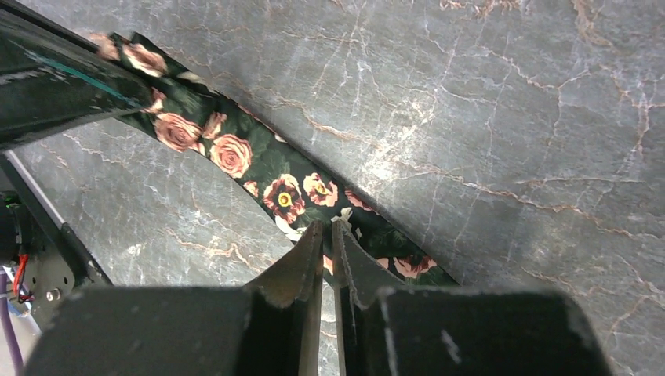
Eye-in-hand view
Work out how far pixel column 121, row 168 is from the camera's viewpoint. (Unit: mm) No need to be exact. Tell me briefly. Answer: 243 millimeters from the camera.
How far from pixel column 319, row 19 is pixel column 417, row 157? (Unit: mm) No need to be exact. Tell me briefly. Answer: I'd say 81 millimeters.
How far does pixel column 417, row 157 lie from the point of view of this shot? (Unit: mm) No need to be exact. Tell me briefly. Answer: Approximately 144 millimeters.
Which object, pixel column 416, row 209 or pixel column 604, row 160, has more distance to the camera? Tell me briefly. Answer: That's pixel column 416, row 209.
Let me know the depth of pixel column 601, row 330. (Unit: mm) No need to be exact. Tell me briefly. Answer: That's 119 millimeters.
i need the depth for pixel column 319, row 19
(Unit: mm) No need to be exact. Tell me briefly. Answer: 159 millimeters or so.
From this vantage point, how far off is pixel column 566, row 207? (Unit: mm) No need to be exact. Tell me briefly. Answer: Somewhere near 121 millimeters.
